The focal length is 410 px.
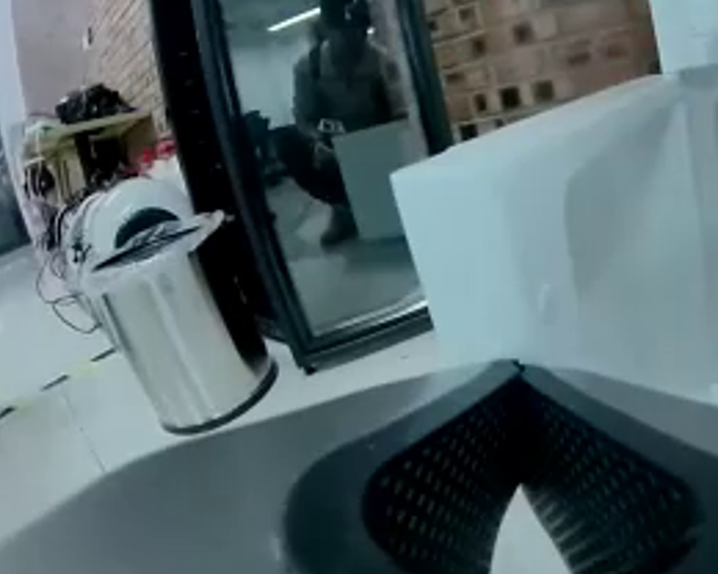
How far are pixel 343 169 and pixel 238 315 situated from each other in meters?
0.326

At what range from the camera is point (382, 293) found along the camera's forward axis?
2.650 ft

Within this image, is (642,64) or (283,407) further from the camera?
(283,407)

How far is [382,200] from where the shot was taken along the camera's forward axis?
0.747m

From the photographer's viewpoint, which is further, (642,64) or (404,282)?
(404,282)

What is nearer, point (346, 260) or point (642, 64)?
point (642, 64)

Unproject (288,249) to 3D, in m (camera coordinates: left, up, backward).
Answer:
(0.120, 0.061, -0.749)

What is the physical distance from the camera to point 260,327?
0.988m

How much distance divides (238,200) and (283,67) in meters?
0.226

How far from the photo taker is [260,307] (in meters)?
0.938

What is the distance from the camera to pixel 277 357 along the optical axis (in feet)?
2.966

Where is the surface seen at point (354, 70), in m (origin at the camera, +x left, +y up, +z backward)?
(0.025, 0.360, -0.662)

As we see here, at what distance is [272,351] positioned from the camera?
3.067 ft

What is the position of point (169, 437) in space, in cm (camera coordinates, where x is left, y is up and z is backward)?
(34.2, -27.3, -79.1)

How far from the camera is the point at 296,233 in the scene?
29.35 inches

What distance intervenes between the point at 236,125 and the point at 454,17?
18.43 inches

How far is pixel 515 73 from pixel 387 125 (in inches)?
10.48

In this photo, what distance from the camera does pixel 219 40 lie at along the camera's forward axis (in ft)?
1.984

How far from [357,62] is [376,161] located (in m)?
0.177

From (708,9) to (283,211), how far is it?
665 millimetres

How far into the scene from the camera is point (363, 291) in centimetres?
80.0
